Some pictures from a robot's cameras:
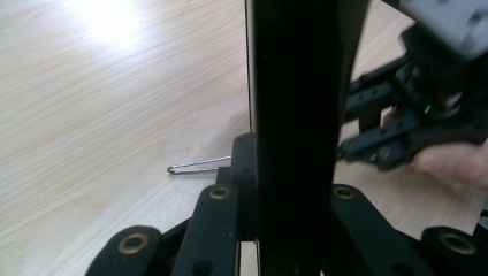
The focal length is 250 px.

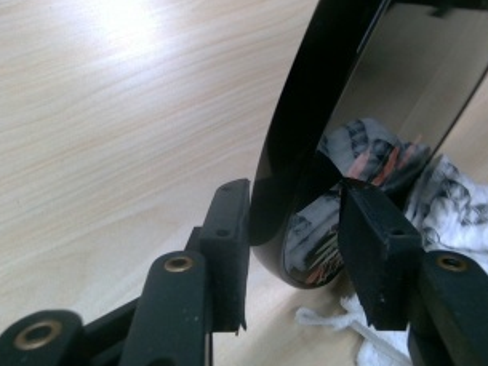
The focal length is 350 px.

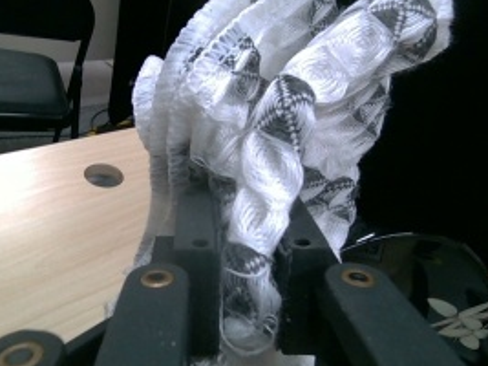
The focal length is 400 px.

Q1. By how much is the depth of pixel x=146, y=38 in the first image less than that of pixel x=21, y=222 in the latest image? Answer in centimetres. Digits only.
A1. 8.3

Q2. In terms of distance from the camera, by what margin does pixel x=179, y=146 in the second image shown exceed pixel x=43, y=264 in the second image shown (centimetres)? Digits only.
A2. 5.0

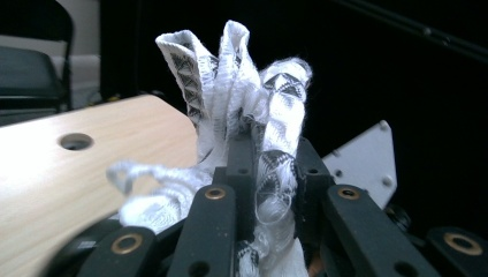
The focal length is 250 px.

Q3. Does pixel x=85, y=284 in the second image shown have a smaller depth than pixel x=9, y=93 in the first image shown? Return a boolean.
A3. true

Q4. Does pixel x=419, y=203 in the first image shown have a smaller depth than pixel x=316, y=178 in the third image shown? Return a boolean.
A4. false

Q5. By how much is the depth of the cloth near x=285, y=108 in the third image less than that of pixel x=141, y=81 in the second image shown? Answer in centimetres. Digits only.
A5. 19.1

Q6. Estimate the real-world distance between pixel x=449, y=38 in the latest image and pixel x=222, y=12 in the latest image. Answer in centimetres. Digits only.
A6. 93.9

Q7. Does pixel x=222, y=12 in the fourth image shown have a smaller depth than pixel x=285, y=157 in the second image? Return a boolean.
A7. false

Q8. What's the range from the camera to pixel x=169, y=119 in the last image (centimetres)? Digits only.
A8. 59.5

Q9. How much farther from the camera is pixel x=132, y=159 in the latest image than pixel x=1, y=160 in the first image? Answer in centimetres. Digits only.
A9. 24.5

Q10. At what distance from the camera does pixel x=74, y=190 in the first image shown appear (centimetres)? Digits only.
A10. 20.0

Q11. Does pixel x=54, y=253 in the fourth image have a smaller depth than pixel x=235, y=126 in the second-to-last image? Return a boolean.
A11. false

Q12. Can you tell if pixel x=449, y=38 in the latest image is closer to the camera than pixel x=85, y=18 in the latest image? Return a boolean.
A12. true

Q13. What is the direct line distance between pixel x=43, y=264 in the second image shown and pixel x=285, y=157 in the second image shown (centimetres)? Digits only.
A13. 17.3

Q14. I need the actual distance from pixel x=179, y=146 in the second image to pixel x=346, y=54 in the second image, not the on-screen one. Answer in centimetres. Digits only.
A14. 18.8

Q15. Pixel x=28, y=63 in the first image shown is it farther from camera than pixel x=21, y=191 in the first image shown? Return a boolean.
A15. true

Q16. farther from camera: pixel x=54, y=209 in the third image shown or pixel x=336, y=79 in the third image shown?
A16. pixel x=54, y=209 in the third image shown

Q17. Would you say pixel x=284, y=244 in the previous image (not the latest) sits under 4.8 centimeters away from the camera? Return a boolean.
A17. false

